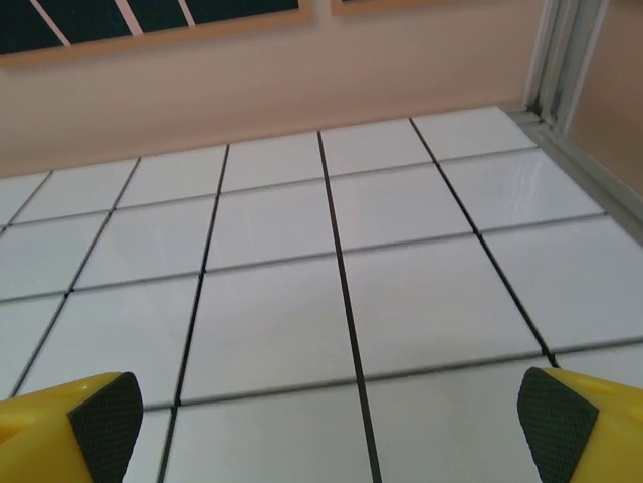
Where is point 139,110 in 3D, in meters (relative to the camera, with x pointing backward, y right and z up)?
(-0.437, -0.202, 0.150)

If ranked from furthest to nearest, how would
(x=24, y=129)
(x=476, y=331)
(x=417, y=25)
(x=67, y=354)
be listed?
(x=24, y=129) → (x=417, y=25) → (x=67, y=354) → (x=476, y=331)

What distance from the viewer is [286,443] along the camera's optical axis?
191 mm

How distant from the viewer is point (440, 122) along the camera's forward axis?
417mm

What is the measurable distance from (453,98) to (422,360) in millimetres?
346

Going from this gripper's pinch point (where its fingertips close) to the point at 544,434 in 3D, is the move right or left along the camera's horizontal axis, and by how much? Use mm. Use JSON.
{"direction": "right", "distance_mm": 45}

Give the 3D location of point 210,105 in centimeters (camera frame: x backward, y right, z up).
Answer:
(-44.0, -12.3, 15.6)

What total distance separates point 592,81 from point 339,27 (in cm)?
25.9

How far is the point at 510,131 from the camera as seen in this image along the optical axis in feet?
1.271

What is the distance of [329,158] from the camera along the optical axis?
389 millimetres

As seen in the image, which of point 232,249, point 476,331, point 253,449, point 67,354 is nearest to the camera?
point 253,449

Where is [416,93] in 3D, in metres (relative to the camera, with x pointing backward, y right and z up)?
(-0.448, 0.108, 0.173)

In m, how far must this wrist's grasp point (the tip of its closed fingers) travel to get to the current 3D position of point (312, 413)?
0.119

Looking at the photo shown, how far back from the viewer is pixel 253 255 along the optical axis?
11.66 inches

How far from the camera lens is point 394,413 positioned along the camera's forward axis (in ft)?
0.642

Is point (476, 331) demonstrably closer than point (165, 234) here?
Yes

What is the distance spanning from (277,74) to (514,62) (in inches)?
10.36

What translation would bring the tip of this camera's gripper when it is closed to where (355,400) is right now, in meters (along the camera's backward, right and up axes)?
(-0.110, 0.015, -0.045)

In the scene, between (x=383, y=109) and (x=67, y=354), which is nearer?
(x=67, y=354)

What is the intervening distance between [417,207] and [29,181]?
0.411 metres

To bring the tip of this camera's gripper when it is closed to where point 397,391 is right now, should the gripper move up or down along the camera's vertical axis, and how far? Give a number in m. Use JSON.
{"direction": "down", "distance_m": 0.041}

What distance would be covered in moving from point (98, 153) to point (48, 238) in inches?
6.12

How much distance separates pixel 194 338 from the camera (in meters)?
0.244

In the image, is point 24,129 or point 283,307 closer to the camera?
point 283,307

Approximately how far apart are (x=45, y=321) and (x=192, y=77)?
280 mm

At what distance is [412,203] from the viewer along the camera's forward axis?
320mm

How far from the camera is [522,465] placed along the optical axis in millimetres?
171
